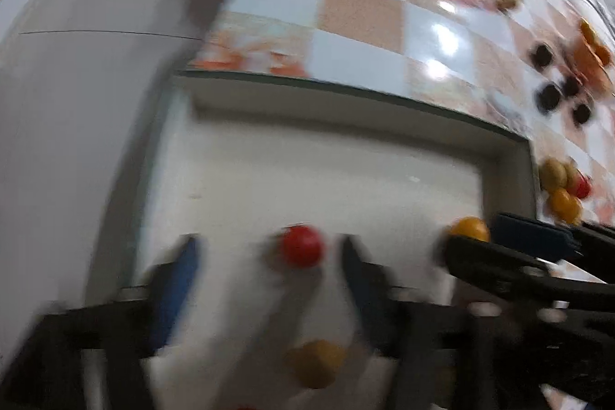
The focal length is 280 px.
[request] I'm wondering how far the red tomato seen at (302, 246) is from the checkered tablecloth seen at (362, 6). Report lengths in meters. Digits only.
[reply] 0.178
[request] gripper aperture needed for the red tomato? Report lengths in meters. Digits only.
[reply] 0.023
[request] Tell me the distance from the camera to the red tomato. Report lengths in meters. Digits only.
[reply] 0.124
